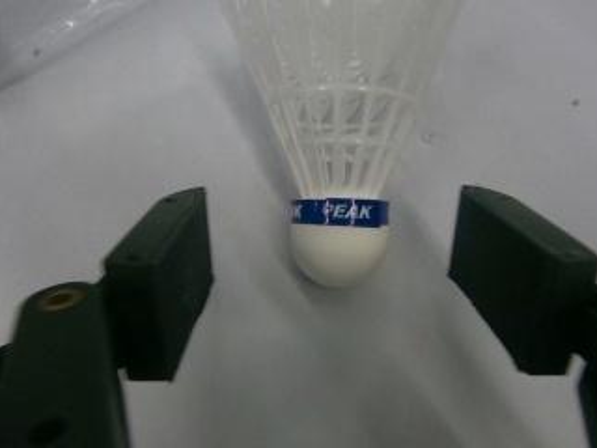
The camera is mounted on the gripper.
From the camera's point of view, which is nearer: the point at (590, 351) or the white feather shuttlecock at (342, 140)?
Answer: point at (590, 351)
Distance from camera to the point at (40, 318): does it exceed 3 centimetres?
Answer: Yes.
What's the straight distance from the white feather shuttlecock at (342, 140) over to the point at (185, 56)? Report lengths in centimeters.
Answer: 7.5
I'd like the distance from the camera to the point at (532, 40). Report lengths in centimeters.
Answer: 13.2
